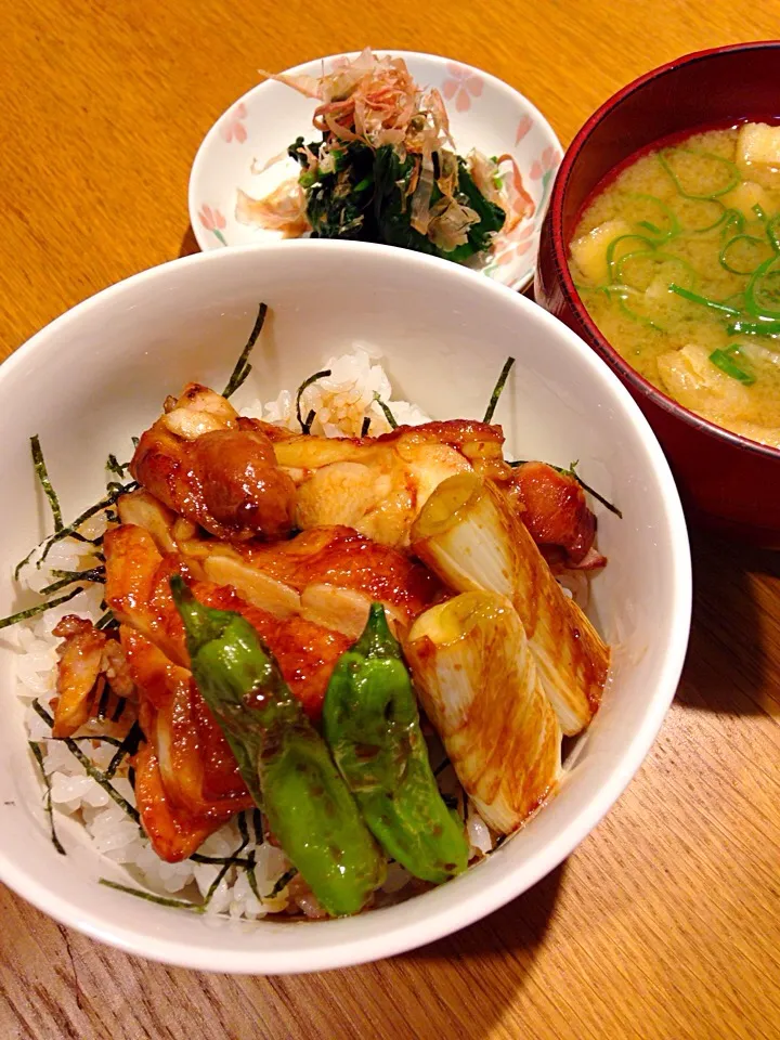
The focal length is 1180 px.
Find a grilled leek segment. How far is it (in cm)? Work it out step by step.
Location: (518, 575)
Opposite edges: (438, 486), (598, 703)
Apparent span = √((598 − 438)² + (703 − 486)²) = 270 px
Actual span ≈ 5.4 cm
Depth = focal length × actual span ÷ apparent span = 1180 × 5.4 ÷ 270 = 23.6 cm
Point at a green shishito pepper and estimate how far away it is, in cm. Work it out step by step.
Location: (281, 757)
Opposite edges: (177, 575), (362, 907)
Apparent span = √((362 − 177)² + (907 − 575)²) = 380 px
Actual span ≈ 7.1 cm
Depth = focal length × actual span ÷ apparent span = 1180 × 7.1 ÷ 380 = 22.0 cm
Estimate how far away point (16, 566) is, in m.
0.273
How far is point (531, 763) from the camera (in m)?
0.236
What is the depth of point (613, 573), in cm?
26.3
